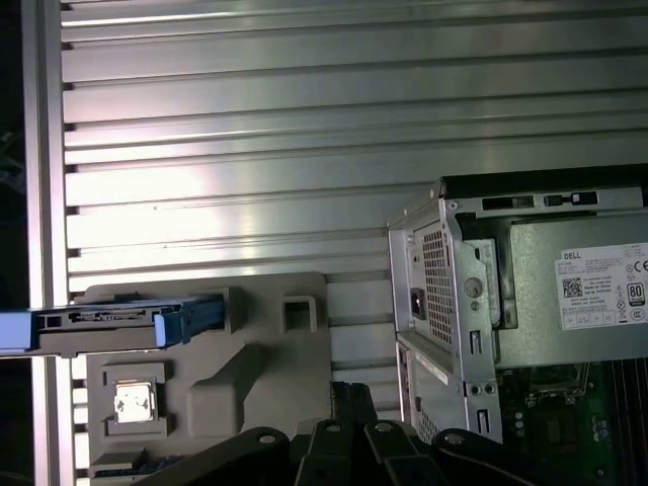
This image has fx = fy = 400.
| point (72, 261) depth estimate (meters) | 0.37 |
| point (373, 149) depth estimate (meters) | 0.38 |
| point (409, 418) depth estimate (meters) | 0.33 |
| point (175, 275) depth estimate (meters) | 0.37 |
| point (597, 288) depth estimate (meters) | 0.21 |
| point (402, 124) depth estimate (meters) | 0.38 |
